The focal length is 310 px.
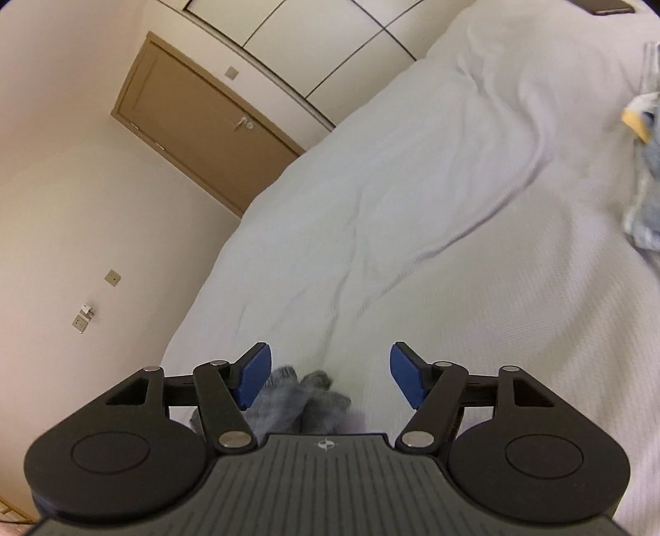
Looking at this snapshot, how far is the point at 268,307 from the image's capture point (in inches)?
22.88

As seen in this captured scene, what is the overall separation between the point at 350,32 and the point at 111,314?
252.6cm

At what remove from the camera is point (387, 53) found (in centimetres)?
166.9

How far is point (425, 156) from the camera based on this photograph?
45.9cm

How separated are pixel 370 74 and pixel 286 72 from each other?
631 mm

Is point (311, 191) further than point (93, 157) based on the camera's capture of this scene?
No

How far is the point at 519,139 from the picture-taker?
294 mm

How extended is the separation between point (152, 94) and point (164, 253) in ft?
4.849

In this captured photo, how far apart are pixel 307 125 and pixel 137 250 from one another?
1.626m

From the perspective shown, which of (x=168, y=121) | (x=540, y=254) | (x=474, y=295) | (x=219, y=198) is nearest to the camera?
(x=540, y=254)

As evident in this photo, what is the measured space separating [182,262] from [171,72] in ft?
5.390

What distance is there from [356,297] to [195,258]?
2.289 metres

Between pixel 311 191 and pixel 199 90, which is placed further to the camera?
pixel 199 90

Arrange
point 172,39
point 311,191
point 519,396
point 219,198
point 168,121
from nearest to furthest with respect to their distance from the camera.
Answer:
point 519,396
point 311,191
point 172,39
point 168,121
point 219,198

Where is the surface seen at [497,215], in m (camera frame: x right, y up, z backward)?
(0.174, 0.070, -0.279)

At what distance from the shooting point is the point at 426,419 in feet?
0.208

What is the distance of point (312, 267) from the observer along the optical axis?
548mm

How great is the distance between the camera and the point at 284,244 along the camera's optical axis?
0.720 meters

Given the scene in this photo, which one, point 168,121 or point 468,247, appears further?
point 168,121

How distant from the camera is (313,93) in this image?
200.1 centimetres

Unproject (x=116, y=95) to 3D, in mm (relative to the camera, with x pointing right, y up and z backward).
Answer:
(-2020, 1775, -1976)

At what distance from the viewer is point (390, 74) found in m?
1.787

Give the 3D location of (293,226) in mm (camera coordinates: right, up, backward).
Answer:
(-88, 140, -750)
